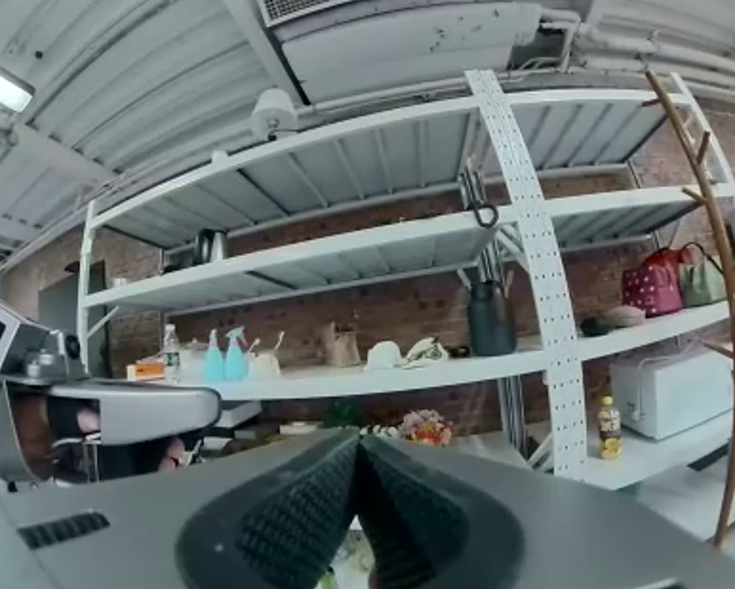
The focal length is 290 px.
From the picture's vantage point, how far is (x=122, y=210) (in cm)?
110.4

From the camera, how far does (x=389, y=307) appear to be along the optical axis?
146.3 centimetres

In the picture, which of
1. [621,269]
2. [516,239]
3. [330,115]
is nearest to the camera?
[516,239]

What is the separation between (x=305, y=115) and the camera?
157.1cm

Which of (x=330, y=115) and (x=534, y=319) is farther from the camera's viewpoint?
(x=330, y=115)

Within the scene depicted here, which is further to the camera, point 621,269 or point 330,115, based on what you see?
point 330,115

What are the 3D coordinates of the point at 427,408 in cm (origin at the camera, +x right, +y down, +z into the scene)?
(29.8, 56.9, 136.9)

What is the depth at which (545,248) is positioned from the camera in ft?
2.442

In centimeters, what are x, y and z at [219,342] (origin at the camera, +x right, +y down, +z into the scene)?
(-89.3, 28.9, 162.9)

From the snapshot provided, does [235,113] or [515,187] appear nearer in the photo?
[515,187]

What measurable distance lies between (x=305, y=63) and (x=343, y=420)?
1.754 m

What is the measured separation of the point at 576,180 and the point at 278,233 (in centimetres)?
172.4

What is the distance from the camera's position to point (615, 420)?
0.713 metres

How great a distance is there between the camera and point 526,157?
2.584ft

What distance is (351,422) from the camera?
115.2 centimetres

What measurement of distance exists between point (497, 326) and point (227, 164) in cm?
109.5

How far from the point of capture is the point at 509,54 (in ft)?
4.141

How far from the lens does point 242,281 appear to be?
113.7cm

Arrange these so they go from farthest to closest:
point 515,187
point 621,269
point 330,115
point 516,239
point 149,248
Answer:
point 149,248 > point 330,115 > point 621,269 > point 516,239 > point 515,187

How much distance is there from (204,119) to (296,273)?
1.682 metres

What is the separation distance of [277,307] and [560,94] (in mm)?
1626

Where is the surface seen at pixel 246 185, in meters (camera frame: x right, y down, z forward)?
(-0.539, -0.485, 1.190)

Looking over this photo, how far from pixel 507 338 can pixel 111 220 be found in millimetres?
1817
